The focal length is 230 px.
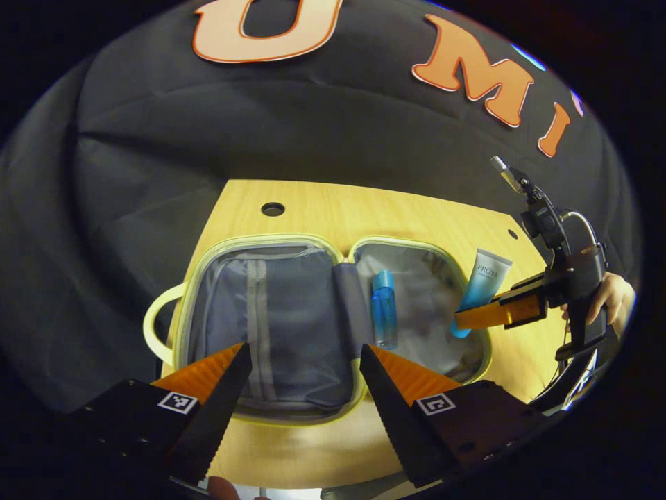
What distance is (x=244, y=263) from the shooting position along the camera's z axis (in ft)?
1.139

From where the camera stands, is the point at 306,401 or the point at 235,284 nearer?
the point at 306,401

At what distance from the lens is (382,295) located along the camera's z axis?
370mm

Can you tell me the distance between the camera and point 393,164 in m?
0.561

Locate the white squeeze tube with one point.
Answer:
(477, 288)

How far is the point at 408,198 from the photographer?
73.0 cm

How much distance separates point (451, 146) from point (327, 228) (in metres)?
0.440

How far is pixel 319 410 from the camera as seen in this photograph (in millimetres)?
205

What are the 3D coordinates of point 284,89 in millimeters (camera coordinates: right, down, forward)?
(-87, -380, 339)

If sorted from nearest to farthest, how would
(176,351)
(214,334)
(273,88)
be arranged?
1. (176,351)
2. (214,334)
3. (273,88)

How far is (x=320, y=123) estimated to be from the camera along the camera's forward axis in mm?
432

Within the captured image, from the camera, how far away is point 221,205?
510mm

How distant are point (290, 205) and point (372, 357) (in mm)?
506

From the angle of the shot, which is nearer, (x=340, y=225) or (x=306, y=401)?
(x=306, y=401)

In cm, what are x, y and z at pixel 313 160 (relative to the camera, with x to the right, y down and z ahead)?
(-4.7, -26.8, 54.2)

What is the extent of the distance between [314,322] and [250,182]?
20.47 inches

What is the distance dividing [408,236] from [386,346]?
1.199 feet

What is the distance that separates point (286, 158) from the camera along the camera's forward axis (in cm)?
52.5
